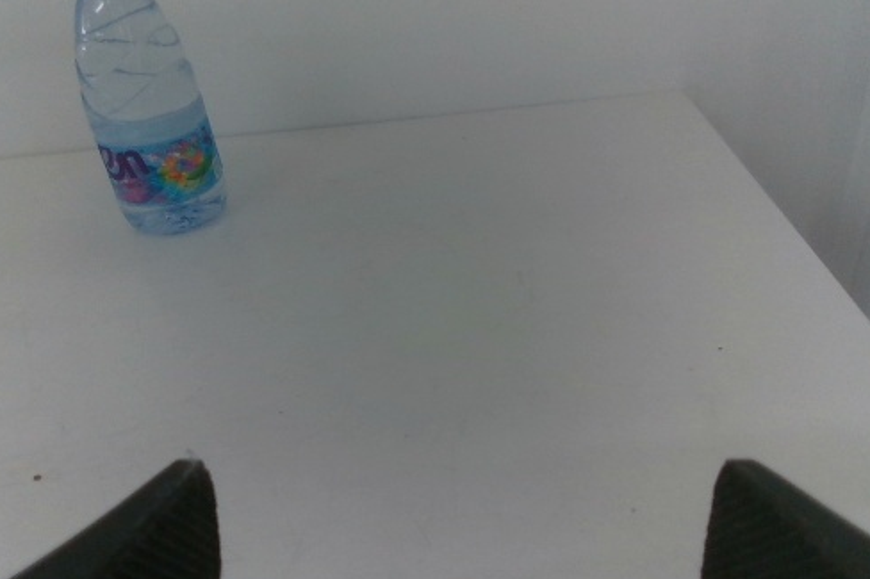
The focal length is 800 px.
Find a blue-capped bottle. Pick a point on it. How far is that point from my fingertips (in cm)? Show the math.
Where the fingertips would meet: at (456, 527), depth: about 11.9 cm
Blue-capped bottle: at (143, 102), depth: about 45.0 cm
Ahead = object depth - fingertip depth = 45.0 - 11.9 = 33.1 cm
Right of the fingertips: about -15.4 cm
Down from the fingertips: about -14.8 cm
Straight-line distance = sqrt(ahead^2 + right^2 + down^2) = sqrt(33.1^2 + (-15.4)^2 + (-14.8)^2) = 39.4 cm
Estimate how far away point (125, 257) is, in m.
0.481
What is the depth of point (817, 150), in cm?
64.8
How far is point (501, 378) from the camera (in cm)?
36.0
